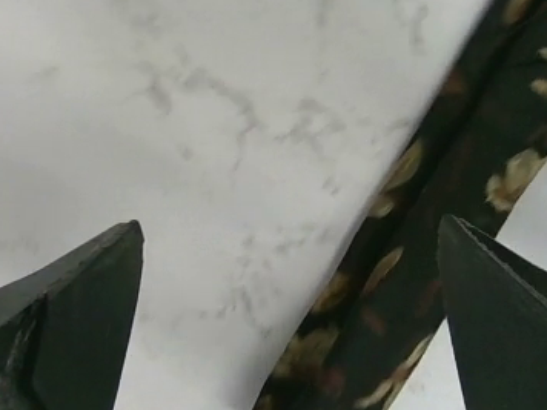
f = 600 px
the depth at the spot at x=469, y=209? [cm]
20.4 cm, roughly.
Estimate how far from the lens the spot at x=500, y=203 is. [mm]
Its depth is about 203 mm.
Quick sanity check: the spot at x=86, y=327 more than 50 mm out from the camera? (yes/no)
yes
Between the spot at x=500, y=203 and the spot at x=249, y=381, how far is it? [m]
It's about 0.119 m.
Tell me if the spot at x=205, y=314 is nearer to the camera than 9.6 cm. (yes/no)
no
